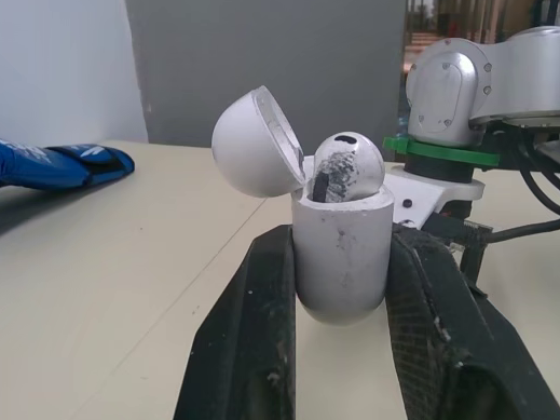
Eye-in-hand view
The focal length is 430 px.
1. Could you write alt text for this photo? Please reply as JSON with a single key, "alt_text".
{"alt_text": "Black gripper fingers holding an open white case above a pale table, with a white robot arm behind it"}
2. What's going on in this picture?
A black gripper is holding an open, scuffed white case over a pale tabletop, with a white robot arm with a green ring in the background and something blue off to the left.
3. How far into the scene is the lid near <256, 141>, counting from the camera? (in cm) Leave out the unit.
8.1
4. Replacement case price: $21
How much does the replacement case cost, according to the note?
The replacement case costs $21.
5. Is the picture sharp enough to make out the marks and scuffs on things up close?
Yes, the objects near the camera are clear enough that dark scuffs and smudges show up on them.
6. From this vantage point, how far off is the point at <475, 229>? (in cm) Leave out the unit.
25.4
